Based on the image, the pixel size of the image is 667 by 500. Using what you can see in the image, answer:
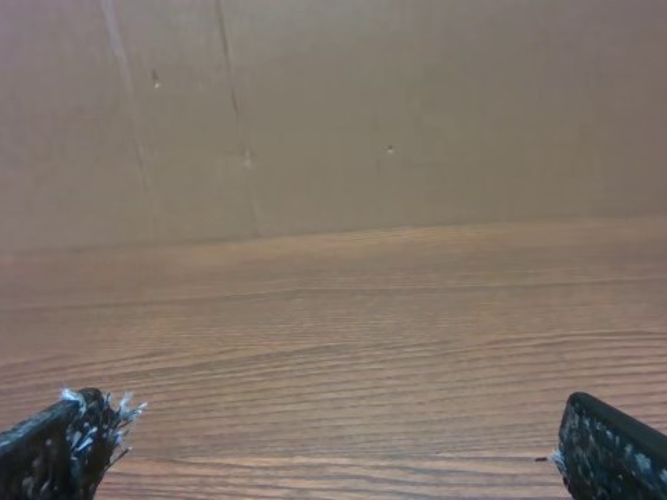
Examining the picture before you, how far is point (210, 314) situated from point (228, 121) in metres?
0.263

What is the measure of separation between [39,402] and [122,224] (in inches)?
13.21

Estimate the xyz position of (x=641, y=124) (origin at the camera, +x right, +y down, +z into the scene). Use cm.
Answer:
(38.7, -15.8, 55.2)

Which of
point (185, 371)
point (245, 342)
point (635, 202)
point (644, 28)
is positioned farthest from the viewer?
point (635, 202)

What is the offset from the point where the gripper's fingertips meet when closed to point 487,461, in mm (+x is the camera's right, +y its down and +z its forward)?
(97, 101, 191)

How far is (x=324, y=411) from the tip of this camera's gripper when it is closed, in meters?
0.261

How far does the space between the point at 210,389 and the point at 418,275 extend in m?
0.253

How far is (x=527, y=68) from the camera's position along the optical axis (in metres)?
0.538

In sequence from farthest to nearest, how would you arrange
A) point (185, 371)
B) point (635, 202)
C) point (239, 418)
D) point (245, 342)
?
point (635, 202)
point (245, 342)
point (185, 371)
point (239, 418)

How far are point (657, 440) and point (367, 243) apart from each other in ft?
1.733

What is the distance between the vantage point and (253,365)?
1.302 feet

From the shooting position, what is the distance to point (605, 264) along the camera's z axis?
0.486 m

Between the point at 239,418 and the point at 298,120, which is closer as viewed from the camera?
the point at 239,418

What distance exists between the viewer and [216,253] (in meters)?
0.619

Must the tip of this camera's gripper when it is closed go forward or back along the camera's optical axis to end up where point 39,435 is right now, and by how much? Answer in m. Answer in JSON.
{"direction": "back", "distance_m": 0.022}

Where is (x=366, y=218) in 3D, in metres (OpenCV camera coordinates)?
(0.047, -0.044, 0.635)

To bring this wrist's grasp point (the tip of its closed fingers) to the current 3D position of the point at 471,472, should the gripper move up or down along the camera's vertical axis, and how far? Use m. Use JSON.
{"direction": "down", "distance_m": 0.105}

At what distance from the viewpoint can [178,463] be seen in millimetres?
312

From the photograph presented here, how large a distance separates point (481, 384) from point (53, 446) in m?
0.324

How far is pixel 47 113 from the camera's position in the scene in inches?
23.92

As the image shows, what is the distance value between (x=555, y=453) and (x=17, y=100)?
28.61 inches

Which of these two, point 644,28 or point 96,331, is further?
point 644,28

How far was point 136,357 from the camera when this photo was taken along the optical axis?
0.426 metres

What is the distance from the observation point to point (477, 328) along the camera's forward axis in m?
0.409

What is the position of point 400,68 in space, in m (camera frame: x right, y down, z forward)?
(0.083, -0.223, 0.549)

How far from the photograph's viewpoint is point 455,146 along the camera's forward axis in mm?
583

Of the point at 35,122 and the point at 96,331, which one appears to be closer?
the point at 96,331
